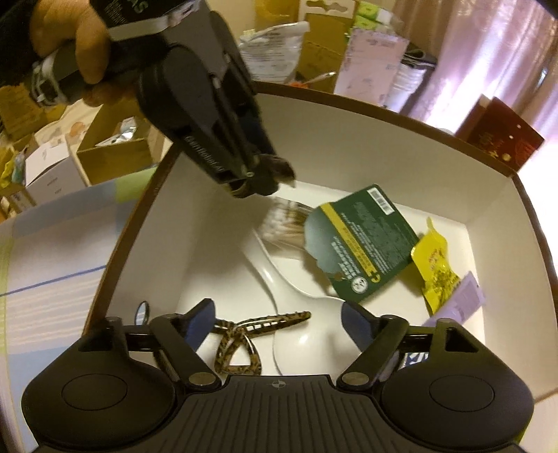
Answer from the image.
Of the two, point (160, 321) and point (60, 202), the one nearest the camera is point (160, 321).
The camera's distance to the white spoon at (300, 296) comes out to 20.1 centimetres.
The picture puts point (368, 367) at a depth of 6.1 centimetres.
